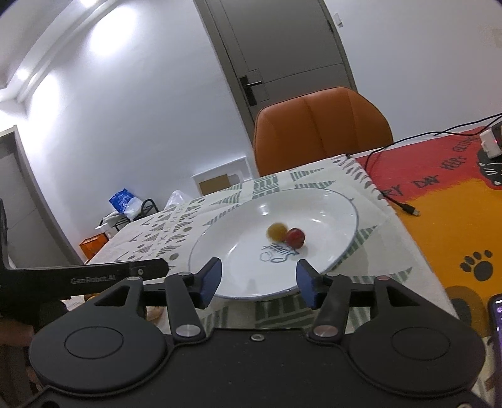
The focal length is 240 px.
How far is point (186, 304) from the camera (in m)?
0.070
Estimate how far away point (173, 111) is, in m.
1.625
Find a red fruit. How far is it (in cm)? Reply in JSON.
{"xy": [295, 237], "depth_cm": 27.0}
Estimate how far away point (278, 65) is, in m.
1.439
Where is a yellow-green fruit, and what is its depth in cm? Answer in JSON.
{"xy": [278, 231], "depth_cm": 29.0}
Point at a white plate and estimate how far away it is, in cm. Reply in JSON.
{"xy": [259, 266], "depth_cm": 27.4}
